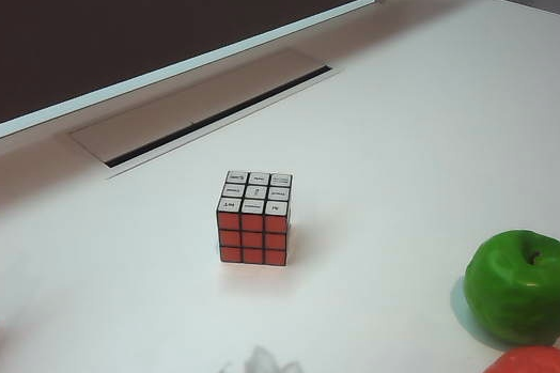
How far away from the viewer does the cube seen at (253, 206) sit? Approx. 38.6cm.
how wide would u say the cube seen at (253, 206) is Approx. 5.8cm.
